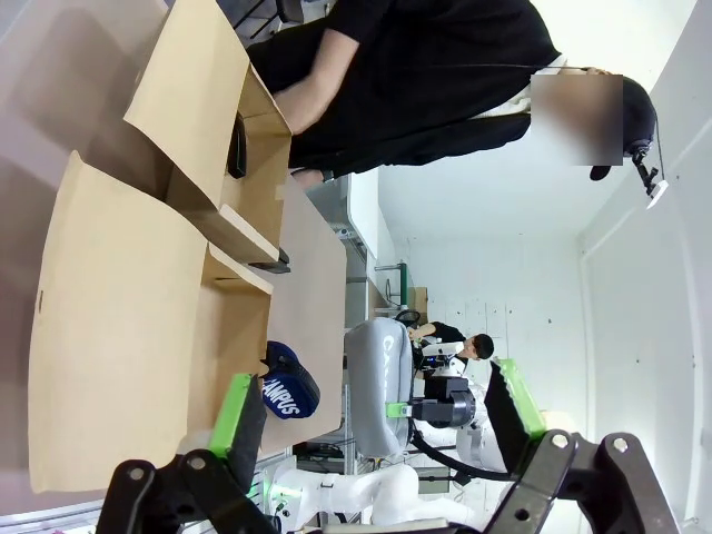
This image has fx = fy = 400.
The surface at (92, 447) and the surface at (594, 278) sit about 383 centimeters from each other.
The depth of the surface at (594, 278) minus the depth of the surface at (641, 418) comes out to 90 centimeters.
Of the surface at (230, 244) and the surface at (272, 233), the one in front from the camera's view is the surface at (230, 244).
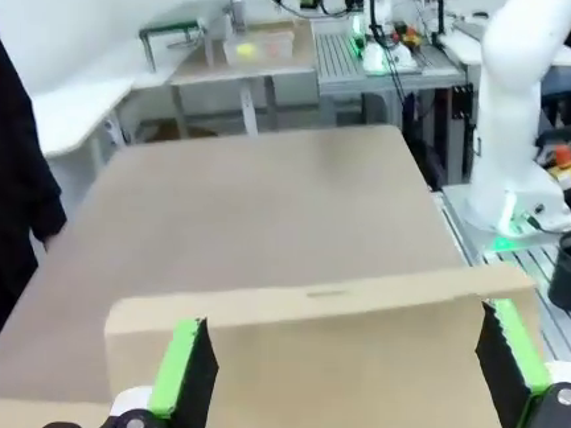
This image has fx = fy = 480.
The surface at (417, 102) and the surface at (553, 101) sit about 71 centimeters from each other.
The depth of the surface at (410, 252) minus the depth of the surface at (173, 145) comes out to -36 centimeters.
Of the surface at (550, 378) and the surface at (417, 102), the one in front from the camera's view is the surface at (550, 378).
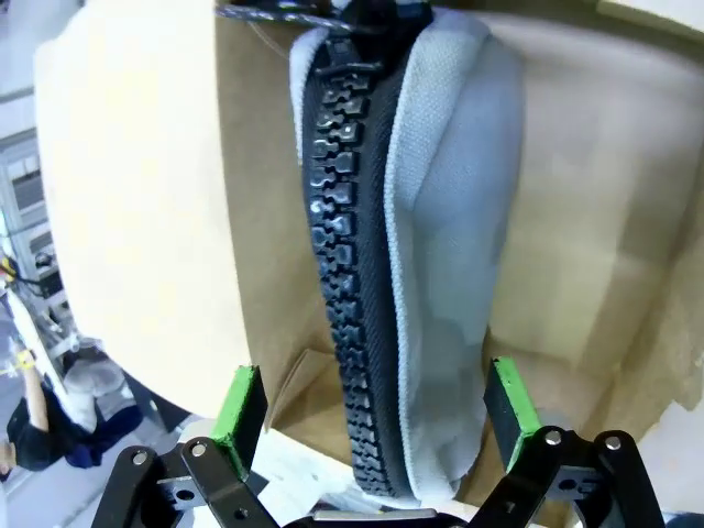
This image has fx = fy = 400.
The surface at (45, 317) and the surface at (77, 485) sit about 191 centimeters from each other.
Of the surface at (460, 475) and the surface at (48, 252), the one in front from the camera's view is the surface at (460, 475).
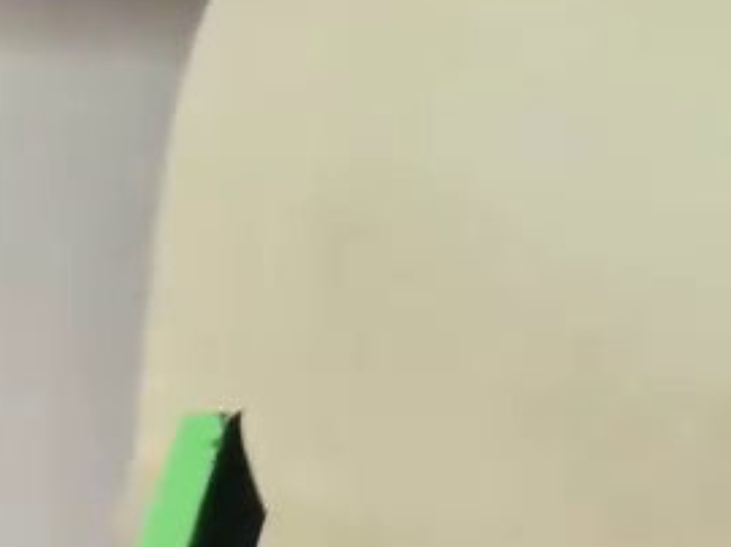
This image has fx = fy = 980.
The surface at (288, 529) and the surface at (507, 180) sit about 10 centimeters from each other.
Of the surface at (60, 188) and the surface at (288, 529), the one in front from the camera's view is the surface at (288, 529).
